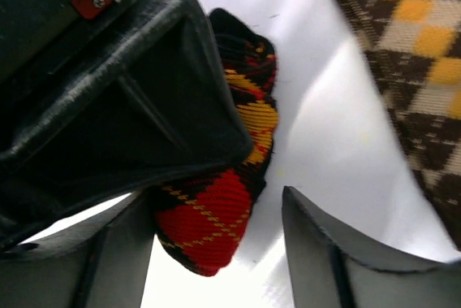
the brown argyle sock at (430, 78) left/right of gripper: right
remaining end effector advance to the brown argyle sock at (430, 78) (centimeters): 2.4
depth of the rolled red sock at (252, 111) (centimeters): 13.7
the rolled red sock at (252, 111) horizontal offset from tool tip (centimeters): right: 1.3
